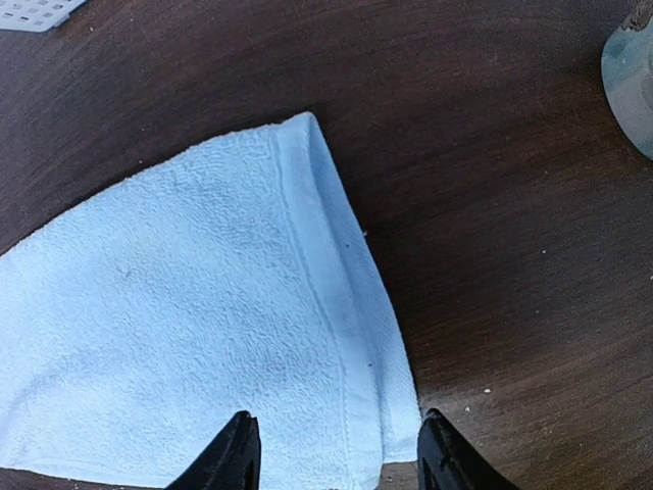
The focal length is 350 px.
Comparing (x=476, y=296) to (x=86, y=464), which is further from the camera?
(x=86, y=464)

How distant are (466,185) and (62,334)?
228 mm

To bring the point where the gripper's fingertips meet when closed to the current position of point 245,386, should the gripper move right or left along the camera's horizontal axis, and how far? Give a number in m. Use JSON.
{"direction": "left", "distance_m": 0.039}

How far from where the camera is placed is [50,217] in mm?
161

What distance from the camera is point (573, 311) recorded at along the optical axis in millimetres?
122

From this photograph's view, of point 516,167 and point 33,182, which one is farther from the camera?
point 33,182

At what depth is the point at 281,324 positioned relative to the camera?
134mm

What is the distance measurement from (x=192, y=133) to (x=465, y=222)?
0.12 m

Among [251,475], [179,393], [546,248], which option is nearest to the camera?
[251,475]

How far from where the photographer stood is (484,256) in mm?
128

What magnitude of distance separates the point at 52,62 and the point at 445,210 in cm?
26.3

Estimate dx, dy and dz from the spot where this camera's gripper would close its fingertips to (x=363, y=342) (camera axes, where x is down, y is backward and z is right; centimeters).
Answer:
(-1.7, -3.6, 1.1)

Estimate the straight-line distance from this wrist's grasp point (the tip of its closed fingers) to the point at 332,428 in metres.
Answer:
0.05

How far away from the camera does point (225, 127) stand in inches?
5.59

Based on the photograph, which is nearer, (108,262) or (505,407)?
(505,407)

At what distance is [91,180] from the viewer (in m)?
0.15

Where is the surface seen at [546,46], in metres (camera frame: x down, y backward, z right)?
(-0.090, -0.119, 0.098)

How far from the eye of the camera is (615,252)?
0.386 ft

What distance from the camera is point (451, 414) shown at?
0.429ft

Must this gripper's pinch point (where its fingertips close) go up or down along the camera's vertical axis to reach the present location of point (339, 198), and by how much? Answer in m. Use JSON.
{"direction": "up", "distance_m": 0.072}

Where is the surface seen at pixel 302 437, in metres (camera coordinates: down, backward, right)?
(0.086, -0.136, -0.013)

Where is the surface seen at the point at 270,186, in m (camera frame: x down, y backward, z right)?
(-0.022, -0.133, -0.024)

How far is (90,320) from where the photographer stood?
0.15 m

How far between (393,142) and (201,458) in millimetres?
124

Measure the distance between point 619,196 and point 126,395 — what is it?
0.862ft

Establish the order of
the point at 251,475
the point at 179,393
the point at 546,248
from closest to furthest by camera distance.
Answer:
the point at 251,475
the point at 546,248
the point at 179,393

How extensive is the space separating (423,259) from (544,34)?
0.12m
